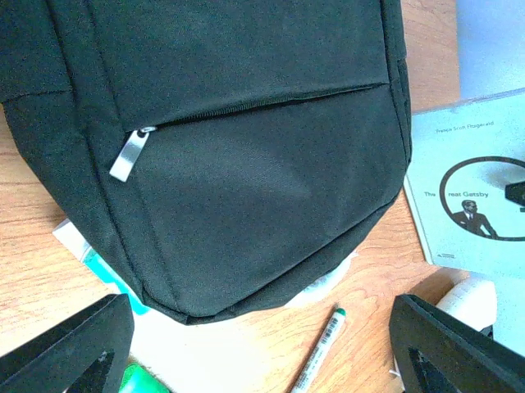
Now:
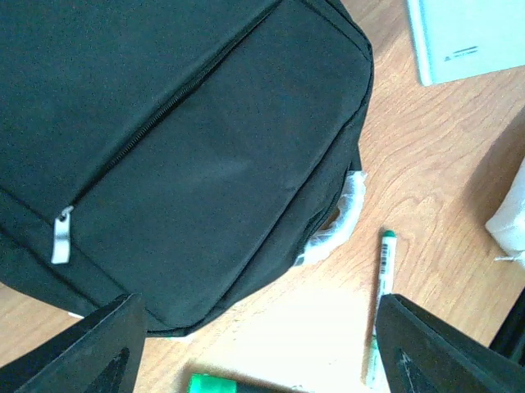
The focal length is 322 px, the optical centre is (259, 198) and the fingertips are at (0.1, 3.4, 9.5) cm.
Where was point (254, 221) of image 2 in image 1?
[291, 246]
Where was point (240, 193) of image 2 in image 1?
[292, 215]
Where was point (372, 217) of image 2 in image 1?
[335, 290]
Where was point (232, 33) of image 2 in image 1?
[347, 83]
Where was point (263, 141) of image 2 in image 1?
[327, 182]
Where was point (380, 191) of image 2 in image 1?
[350, 272]
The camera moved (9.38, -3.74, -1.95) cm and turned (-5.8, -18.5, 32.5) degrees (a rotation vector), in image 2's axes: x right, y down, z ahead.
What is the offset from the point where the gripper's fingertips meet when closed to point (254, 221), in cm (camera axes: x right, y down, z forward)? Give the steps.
Same point in image 1: (291, 246)
Lens distortion: small
Without the rotation = (291, 246) rotated by (5.8, 18.5, -32.5) degrees = (411, 160)
Parallax in x = 411 - 254 = 157 px
Pixels from centre = 411 - 259 = 152 px
Depth = (focal length * move right - pixels from centre * move ahead) / parallax = (322 * 9.38 - 152 * (-1.95)) / 157 = (3020.36 - (-296.4)) / 157 = 3316.76 / 157 = 21.1 cm
Right of the camera = (x - centre x) * depth / focal length = (254 - 259) * 21.1 / 322 = -0.3 cm
Down from the camera = (y - centre y) * depth / focal length = (221 - 198) * 21.1 / 322 = 1.5 cm
From the fingertips = (right, down, depth) - fingertips = (-0.3, 1.5, 21.1) - (0.1, 3.4, 9.5) = (-0.4, -1.9, 11.6) cm
Would closing now pinch that exact spot? no
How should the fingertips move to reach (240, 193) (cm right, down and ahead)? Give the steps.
Same point in image 1: (292, 215)
Lens distortion: small
Without the rotation = (292, 215) rotated by (5.8, 18.5, -32.5) degrees = (394, 131)
Parallax in x = 394 - 240 = 154 px
Pixels from centre = 394 - 259 = 135 px
Depth = (focal length * move right - pixels from centre * move ahead) / parallax = (322 * 9.38 - 135 * (-1.95)) / 154 = (3020.36 - (-263.25)) / 154 = 3283.61 / 154 = 21.3 cm
Right of the camera = (x - centre x) * depth / focal length = (240 - 259) * 21.3 / 322 = -1.3 cm
Down from the camera = (y - centre y) * depth / focal length = (193 - 198) * 21.3 / 322 = -0.3 cm
From the fingertips = (right, down, depth) - fingertips = (-1.3, -0.3, 21.3) - (0.1, 3.4, 9.5) = (-1.4, -3.7, 11.8) cm
Would closing now pinch that exact spot? no
